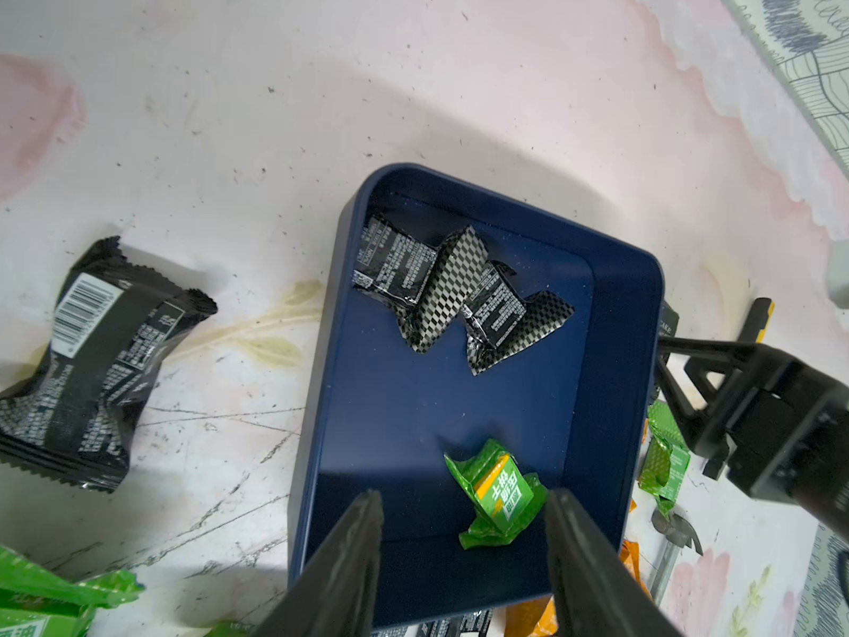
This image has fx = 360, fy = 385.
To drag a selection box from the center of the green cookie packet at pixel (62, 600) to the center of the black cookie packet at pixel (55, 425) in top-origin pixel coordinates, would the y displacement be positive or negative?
Negative.

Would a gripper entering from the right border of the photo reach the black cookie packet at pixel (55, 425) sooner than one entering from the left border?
No.

